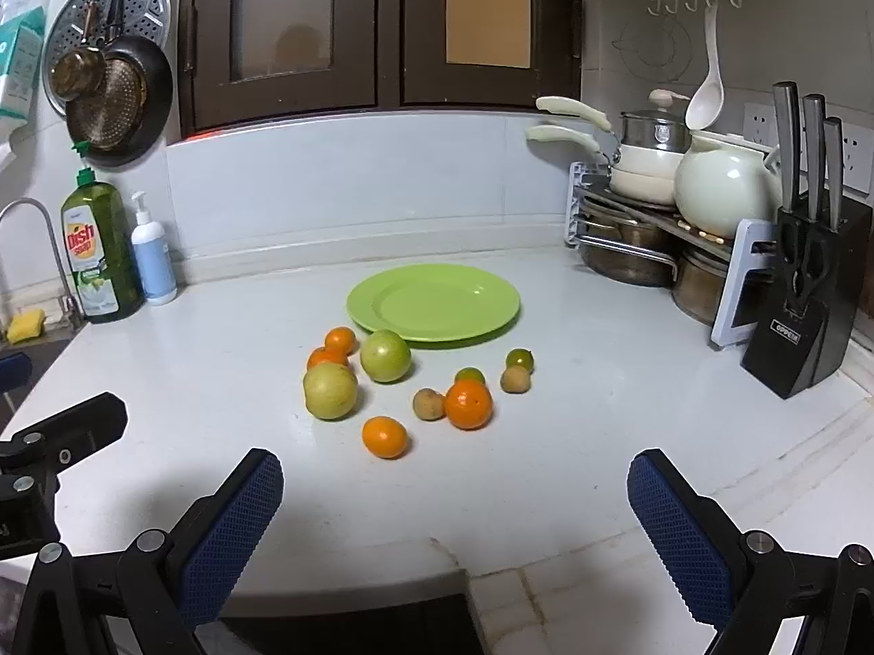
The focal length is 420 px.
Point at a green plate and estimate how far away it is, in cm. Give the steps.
Position in the image: (424, 301)
Edge pixels: (347, 302), (520, 302)
Apparent size = 520 - 347 = 173 px
Physical size ≈ 22.1 cm
Distance from the camera = focal length · physical size / apparent size = 420 · 22.1 / 173 = 53.7 cm
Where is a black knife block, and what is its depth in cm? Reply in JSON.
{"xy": [807, 320], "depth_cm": 33.4}
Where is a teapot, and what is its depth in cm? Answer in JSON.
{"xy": [727, 178], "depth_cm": 40.1}
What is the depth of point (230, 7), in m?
0.497
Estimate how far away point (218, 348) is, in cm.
45.5
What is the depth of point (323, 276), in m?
0.655
